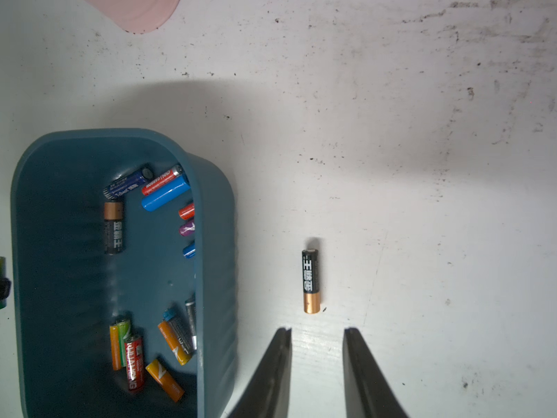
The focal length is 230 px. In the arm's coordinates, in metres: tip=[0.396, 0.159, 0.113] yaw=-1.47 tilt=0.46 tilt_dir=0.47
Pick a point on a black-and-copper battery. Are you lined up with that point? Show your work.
Black-and-copper battery: pixel (309, 254)
Where the gripper would land: (335, 268)
Offset right in the picture ~ -0.020 m
Offset up in the picture ~ 0.012 m
Picture right, in the arm's axes = (cos(yaw), sin(yaw)) = (cos(-1.47), sin(-1.47)) = (0.101, -0.995)
Picture up, in the arm's axes = (-sin(yaw), cos(yaw)) = (0.995, 0.101)
Move = offset right * picture right + offset up * picture up = -0.020 * (0.101, -0.995) + 0.012 * (0.995, 0.101) = (0.010, 0.021) m
Goal = tip + move = (0.396, 0.159) + (0.010, 0.021) = (0.406, 0.180) m
Length of the move = sqrt(0.010**2 + 0.021**2) = 0.023 m
Lined up (within 0.02 m)? 0.023 >= 0.02, so no
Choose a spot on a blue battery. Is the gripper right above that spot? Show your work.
Blue battery: pixel (140, 177)
Where the gripper would land: (335, 268)
Offset right in the picture ~ -0.177 m
Offset up in the picture ~ 0.072 m
Picture right, in the arm's axes = (cos(yaw), sin(yaw)) = (cos(-1.47), sin(-1.47)) = (0.101, -0.995)
Picture up, in the arm's axes = (-sin(yaw), cos(yaw)) = (0.995, 0.101)
Move = offset right * picture right + offset up * picture up = -0.177 * (0.101, -0.995) + 0.072 * (0.995, 0.101) = (0.054, 0.183) m
Goal = tip + move = (0.396, 0.159) + (0.054, 0.183) = (0.450, 0.342) m
Length of the move = sqrt(0.054**2 + 0.183**2) = 0.191 m
Lined up (within 0.02 m)? 0.191 >= 0.02, so no
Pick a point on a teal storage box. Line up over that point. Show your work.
Teal storage box: pixel (75, 285)
Where the gripper would land: (335, 268)
Offset right in the picture ~ -0.234 m
Offset up in the picture ~ -0.019 m
Picture right, in the arm's axes = (cos(yaw), sin(yaw)) = (cos(-1.47), sin(-1.47)) = (0.101, -0.995)
Picture up, in the arm's axes = (-sin(yaw), cos(yaw)) = (0.995, 0.101)
Move = offset right * picture right + offset up * picture up = -0.234 * (0.101, -0.995) + (-0.019) * (0.995, 0.101) = (-0.043, 0.231) m
Goal = tip + move = (0.396, 0.159) + (-0.043, 0.231) = (0.353, 0.390) m
Length of the move = sqrt((-0.043)**2 + 0.231**2) = 0.235 m
Already lined up (within 0.02 m)? 0.235 >= 0.02, so no
